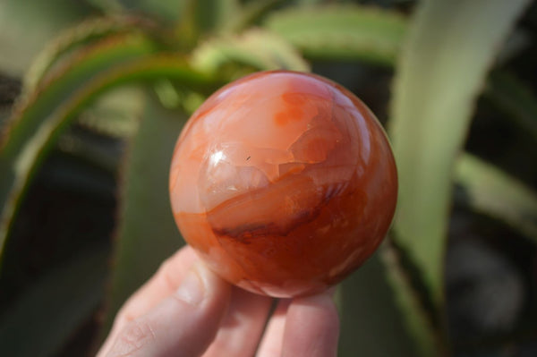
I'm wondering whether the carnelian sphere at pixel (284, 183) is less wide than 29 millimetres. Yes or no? no
